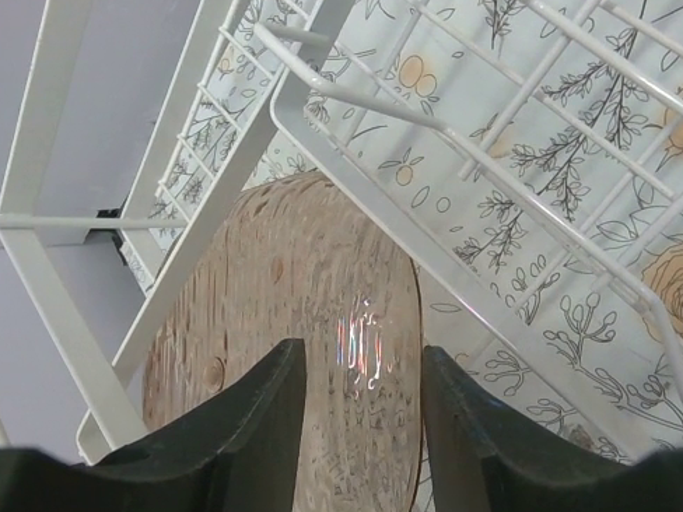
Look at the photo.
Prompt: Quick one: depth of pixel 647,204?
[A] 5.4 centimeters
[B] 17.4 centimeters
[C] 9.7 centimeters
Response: [B]

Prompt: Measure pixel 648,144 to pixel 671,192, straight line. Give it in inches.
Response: 0.7 inches

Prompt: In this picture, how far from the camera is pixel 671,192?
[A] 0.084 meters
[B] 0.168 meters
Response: [B]

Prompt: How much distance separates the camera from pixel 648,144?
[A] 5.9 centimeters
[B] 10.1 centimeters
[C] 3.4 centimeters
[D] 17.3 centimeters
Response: [D]

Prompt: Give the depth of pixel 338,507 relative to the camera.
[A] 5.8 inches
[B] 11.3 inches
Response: [A]

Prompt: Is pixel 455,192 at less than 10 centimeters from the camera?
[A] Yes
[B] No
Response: [B]

